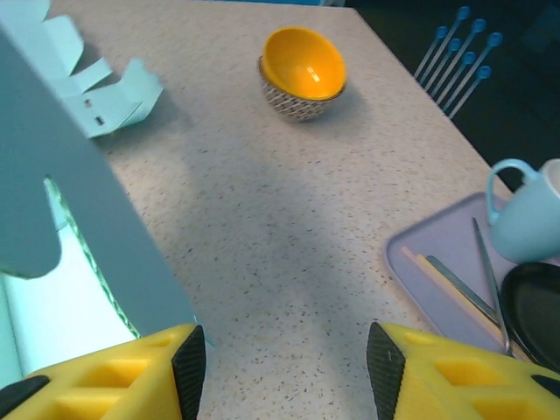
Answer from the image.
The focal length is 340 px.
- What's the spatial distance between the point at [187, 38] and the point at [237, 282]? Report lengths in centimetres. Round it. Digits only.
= 43
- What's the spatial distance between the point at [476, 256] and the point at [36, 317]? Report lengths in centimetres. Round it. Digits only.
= 44
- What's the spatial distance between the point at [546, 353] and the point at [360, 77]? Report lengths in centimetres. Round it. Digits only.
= 46
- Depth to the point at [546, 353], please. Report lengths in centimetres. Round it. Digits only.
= 32
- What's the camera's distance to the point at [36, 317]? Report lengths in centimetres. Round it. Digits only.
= 27
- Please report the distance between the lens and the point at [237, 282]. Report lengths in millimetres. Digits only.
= 323
